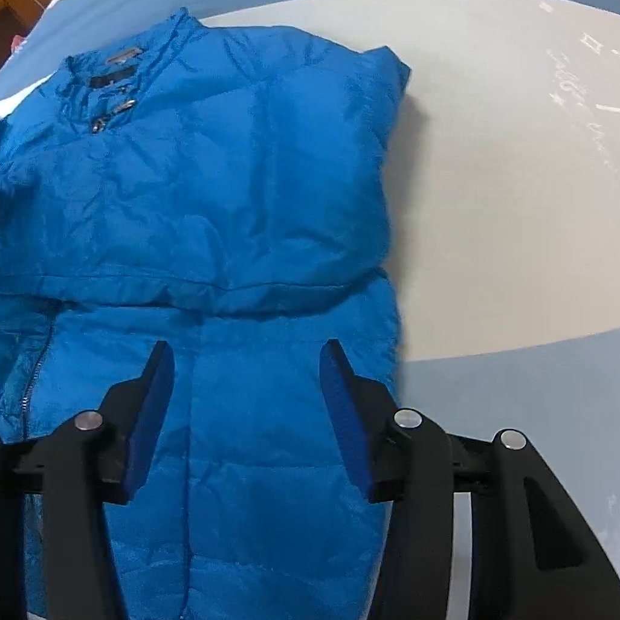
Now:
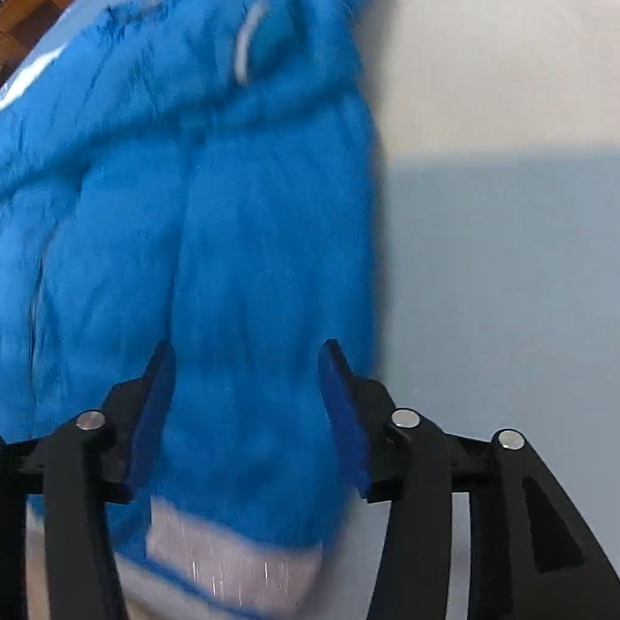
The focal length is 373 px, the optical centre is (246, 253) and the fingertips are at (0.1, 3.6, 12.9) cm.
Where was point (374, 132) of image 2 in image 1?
[399, 319]
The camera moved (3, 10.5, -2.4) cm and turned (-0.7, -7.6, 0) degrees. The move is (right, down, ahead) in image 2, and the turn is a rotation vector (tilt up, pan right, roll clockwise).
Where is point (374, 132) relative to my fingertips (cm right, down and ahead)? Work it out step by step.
Same point in image 1: (399, 319)
Lens distortion: too large to triangulate
Depth ≈ 18.7 cm
Right of the camera ≈ 7.0 cm
Down from the camera ≈ -6.6 cm
Offset = (right, down, depth) - fingertips = (7.0, -6.6, 18.7) - (0.1, 3.6, 12.9) = (6.9, -10.2, 5.8) cm
Between the fingers? no
